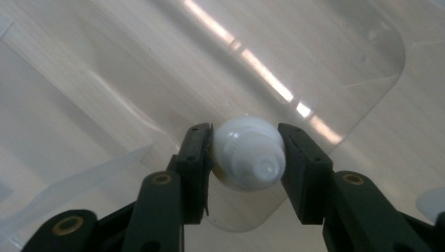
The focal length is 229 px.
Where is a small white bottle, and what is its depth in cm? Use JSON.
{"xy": [249, 157], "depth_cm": 7.7}
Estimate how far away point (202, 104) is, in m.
0.154
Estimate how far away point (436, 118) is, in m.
0.153
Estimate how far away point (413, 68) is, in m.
0.150
